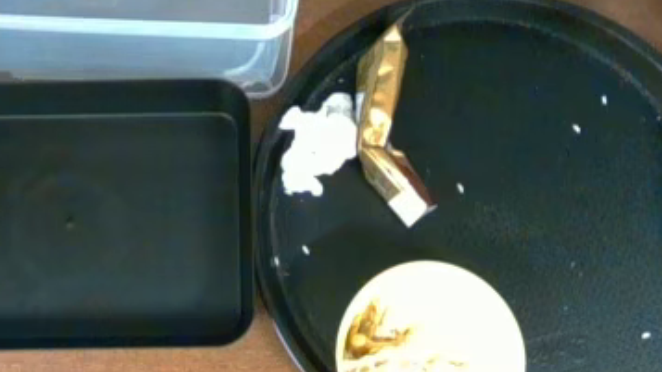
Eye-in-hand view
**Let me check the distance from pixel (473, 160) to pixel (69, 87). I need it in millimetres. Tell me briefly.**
My estimate is 307 mm.

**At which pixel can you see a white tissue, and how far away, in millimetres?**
(314, 145), 441 mm

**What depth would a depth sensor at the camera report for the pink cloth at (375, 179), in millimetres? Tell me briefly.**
There isn't a pink cloth in this view.

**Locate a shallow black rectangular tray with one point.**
(47, 215)

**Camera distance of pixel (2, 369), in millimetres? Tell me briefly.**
It's about 392 mm away.

